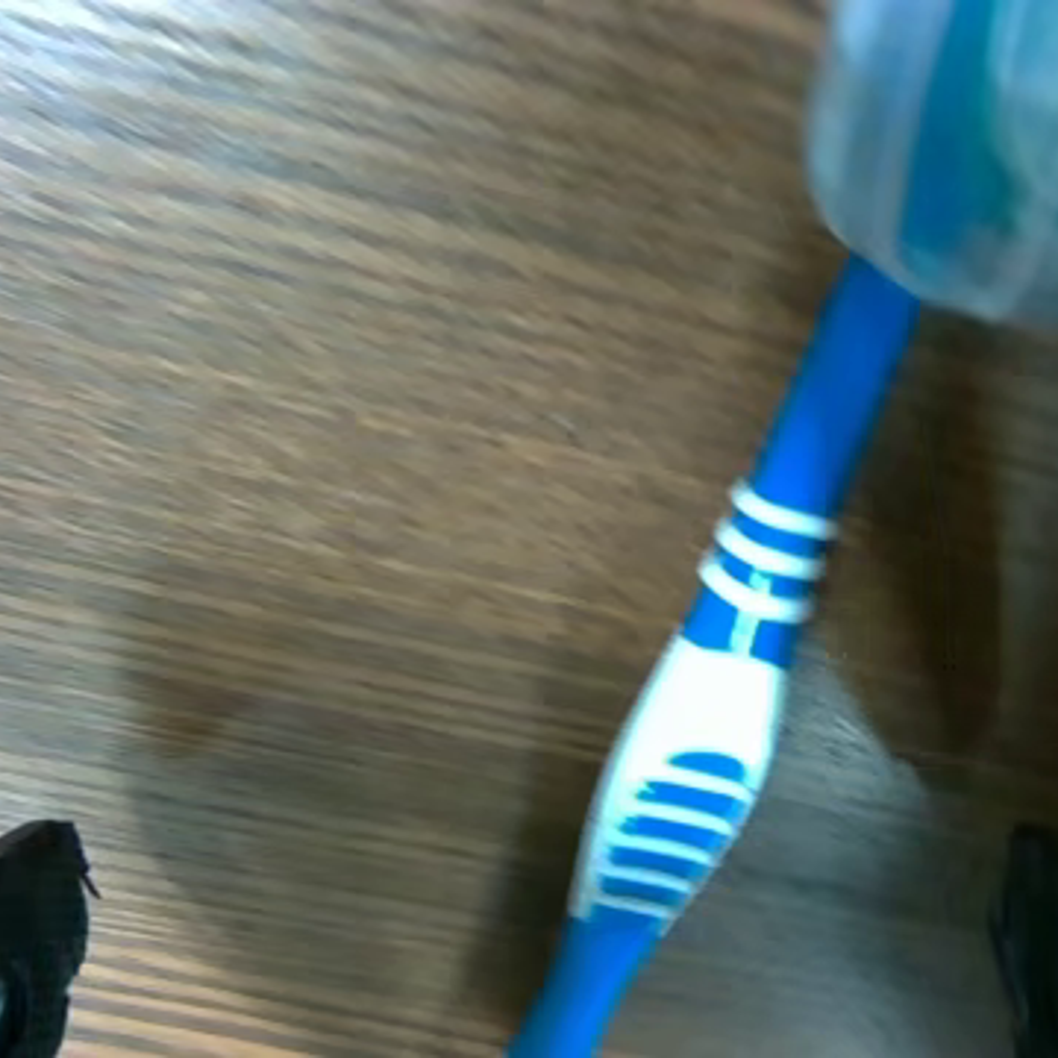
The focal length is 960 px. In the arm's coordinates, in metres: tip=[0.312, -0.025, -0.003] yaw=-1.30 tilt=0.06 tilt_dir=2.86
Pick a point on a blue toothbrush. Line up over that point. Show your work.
Blue toothbrush: at (683, 777)
Where the gripper would land: (538, 797)
Offset right in the picture ≈ 0.013 m
Offset up in the picture ≈ 0.016 m
Picture right, in the arm's axes = (cos(yaw), sin(yaw)) = (cos(-1.30), sin(-1.30)) = (0.267, -0.964)
Picture up, in the arm's axes = (-sin(yaw), cos(yaw)) = (0.964, 0.267)
Move = offset right · picture right + offset up · picture up = 0.013 · (0.267, -0.964) + 0.016 · (0.964, 0.267) = (0.019, -0.008) m
Target = tip + move = (0.312, -0.025) + (0.019, -0.008) = (0.331, -0.033) m
Distance to move = √(0.019² + (-0.008)²) = 0.021 m
Lined up already (within 0.02 m)? 0.021 ≥ 0.02, so no
